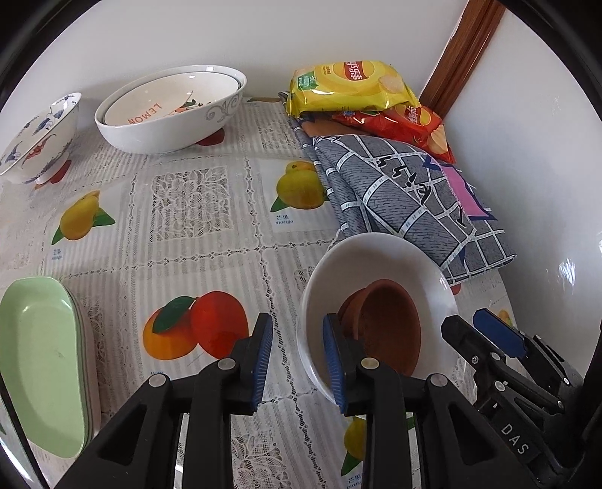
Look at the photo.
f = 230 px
**Question:** Point to a small brown clay bowl, then give the depth in m.
**Answer:** (x=387, y=327), 0.140 metres

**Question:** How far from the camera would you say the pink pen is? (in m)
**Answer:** I can't find the pink pen in this picture.

**Question:** What's the camera depth reading for the folded grey checked cloth located at (x=410, y=203)? (in m)
**Answer:** 0.164 metres.

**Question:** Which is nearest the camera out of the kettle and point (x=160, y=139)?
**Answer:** This image doesn't seem to have a kettle in it.

